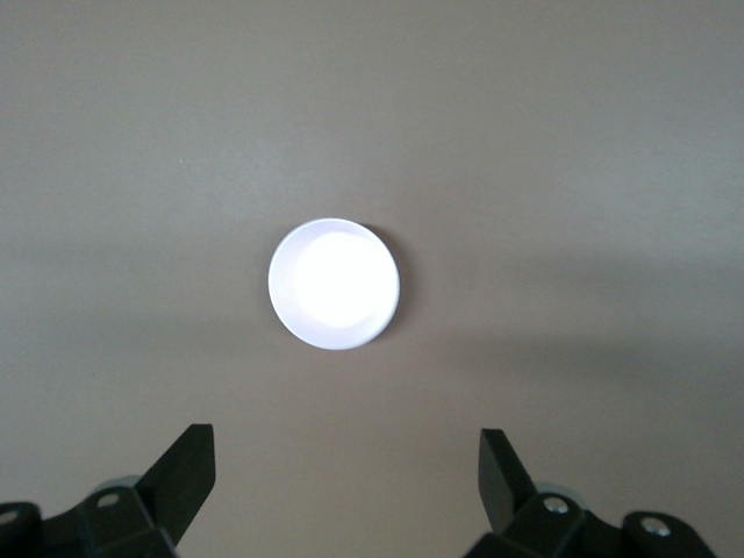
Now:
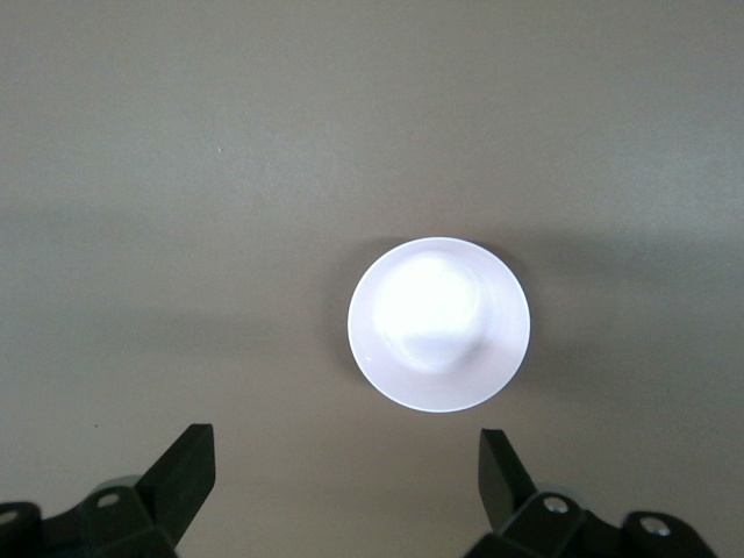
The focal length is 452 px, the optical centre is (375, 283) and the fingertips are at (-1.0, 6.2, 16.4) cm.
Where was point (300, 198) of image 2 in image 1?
[242, 196]
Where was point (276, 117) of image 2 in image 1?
[221, 136]
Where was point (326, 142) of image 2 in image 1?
[257, 153]
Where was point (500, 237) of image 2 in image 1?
[387, 222]
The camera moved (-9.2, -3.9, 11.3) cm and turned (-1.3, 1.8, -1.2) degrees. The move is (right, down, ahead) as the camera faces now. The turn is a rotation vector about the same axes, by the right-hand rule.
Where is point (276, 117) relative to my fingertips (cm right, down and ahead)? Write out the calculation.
Same point in image 1: (221, 136)
Lens distortion: small
With the camera's turn undone = (221, 136) rotated by (1.3, -1.8, 1.2) degrees = (207, 119)
Disparity in x = 207 - 276 = -69 px
Pixels from centre = 207 - 375 = -168 px
Depth = (focal length * move right - pixels from centre * move ahead) / disparity = (452 * (-9.2) - (-168) * 11.3) / (-69) = (-4158.4 - (-1898.4)) / (-69) = -2260 / (-69) = 32.8 cm
Right of the camera = (x - centre x) * depth / focal length = (276 - 375) * 32.8 / 452 = -7.2 cm
Down from the camera = (y - centre y) * depth / focal length = (117 - 283) * 32.8 / 452 = -12.0 cm
Offset = (right, down, depth) - fingertips = (-7.2, -12.0, 32.8) - (-1.0, 6.2, 16.4) = (-6.2, -18.2, 16.4) cm
Between the fingers? no
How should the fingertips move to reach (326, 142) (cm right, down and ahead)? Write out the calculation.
Same point in image 1: (257, 153)
Lens distortion: small
With the camera's turn undone = (257, 153) rotated by (1.3, -1.8, 1.2) degrees = (244, 138)
Disparity in x = 244 - 326 = -82 px
Pixels from centre = 244 - 375 = -131 px
Depth = (focal length * move right - pixels from centre * move ahead) / disparity = (452 * (-9.2) - (-131) * 11.3) / (-82) = (-4158.4 - (-1480.3)) / (-82) = -2678.1 / (-82) = 32.7 cm
Right of the camera = (x - centre x) * depth / focal length = (326 - 375) * 32.7 / 452 = -3.5 cm
Down from the camera = (y - centre y) * depth / focal length = (142 - 283) * 32.7 / 452 = -10.2 cm
Offset = (right, down, depth) - fingertips = (-3.5, -10.2, 32.7) - (-1.0, 6.2, 16.4) = (-2.5, -16.4, 16.3) cm
Between the fingers? no
